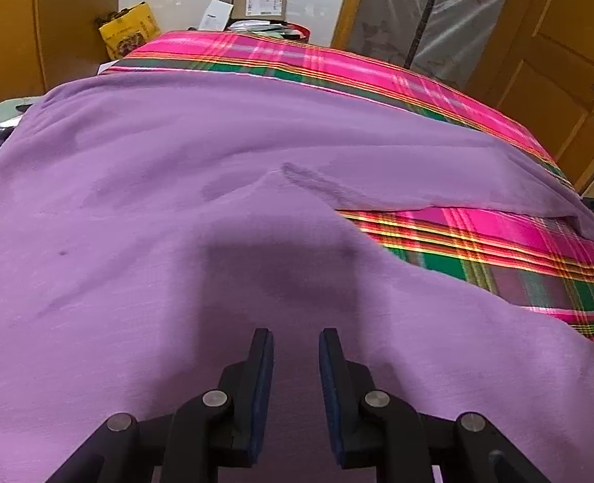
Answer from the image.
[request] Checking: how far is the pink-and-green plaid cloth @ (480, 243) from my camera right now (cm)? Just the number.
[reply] 21
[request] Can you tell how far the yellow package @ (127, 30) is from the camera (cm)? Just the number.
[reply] 84
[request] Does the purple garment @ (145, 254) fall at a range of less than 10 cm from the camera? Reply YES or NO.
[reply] NO
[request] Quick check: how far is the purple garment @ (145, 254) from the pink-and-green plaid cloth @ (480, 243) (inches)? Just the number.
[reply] 9
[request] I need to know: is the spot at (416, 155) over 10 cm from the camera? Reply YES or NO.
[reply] YES
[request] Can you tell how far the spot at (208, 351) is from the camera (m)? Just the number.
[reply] 0.12
